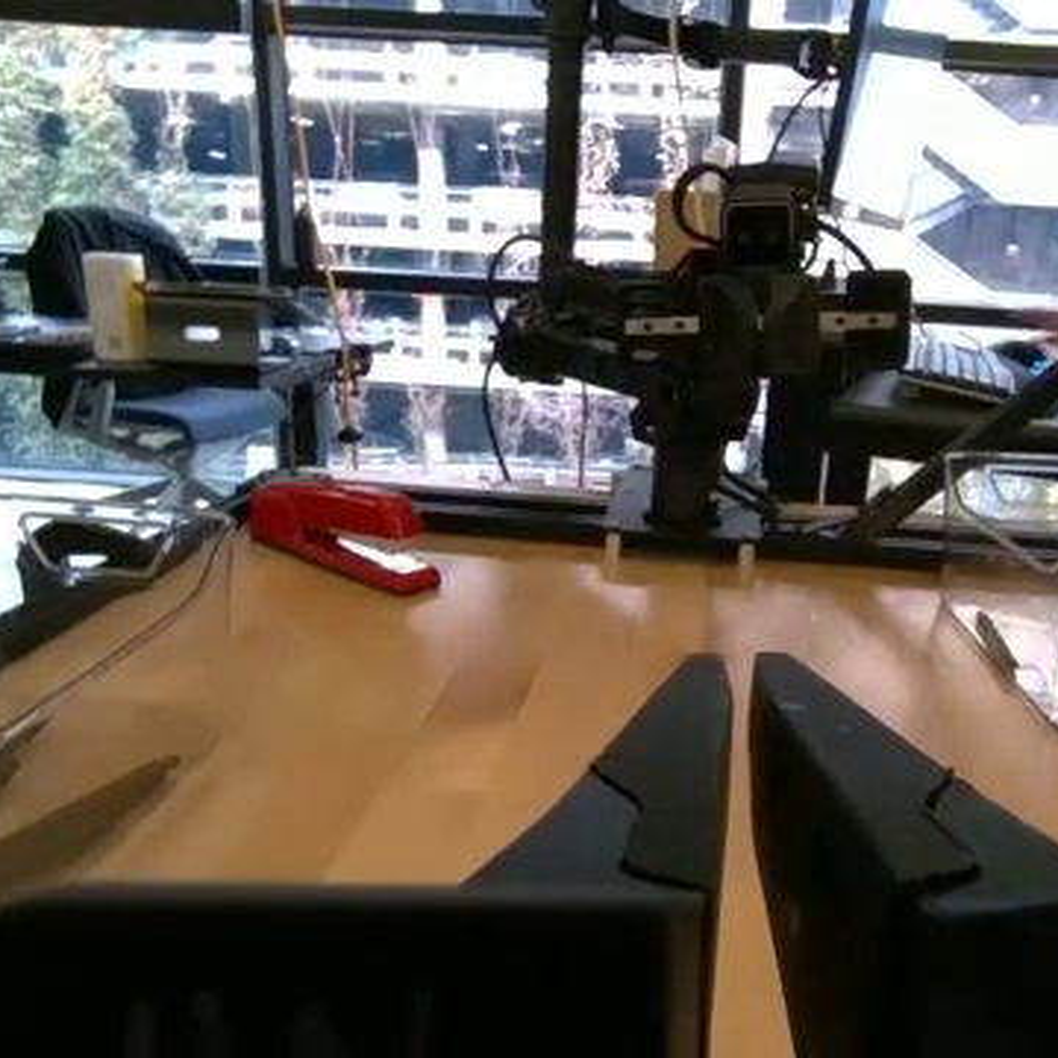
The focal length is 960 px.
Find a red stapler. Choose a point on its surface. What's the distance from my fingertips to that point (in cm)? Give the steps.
Where the fingertips would meet: pixel (743, 705), depth ≈ 11.0 cm
Red stapler: pixel (315, 512), depth ≈ 70.1 cm
Forward = object depth - fingertip depth = 70.1 - 11.0 = 59.1 cm
Right of the fingertips ≈ -26.0 cm
Down from the fingertips ≈ -3.8 cm
Distance = sqrt(forward^2 + right^2 + down^2) = sqrt(59.1^2 + (-26.0)^2 + (-3.8)^2) = 64.7 cm
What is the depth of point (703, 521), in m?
0.785
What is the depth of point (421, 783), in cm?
44.5
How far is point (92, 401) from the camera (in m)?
2.812
